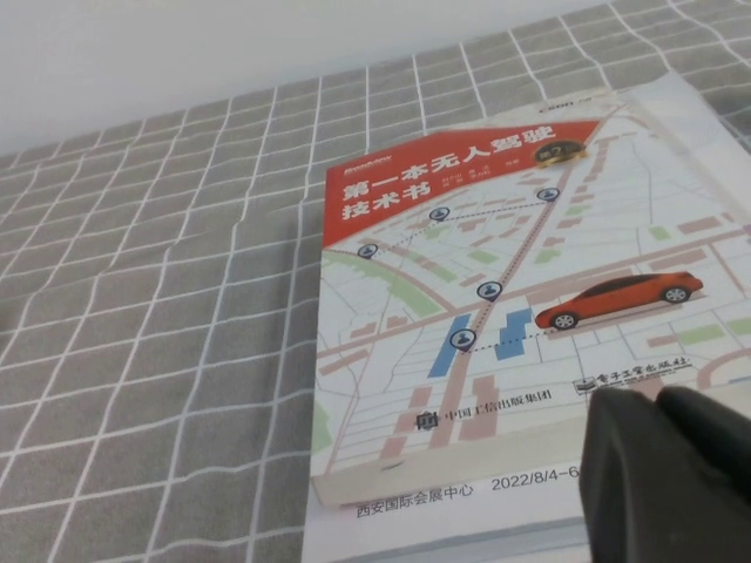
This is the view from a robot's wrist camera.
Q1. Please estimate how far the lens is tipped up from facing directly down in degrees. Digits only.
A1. 56

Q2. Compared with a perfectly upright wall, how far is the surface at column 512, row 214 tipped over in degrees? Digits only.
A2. 88

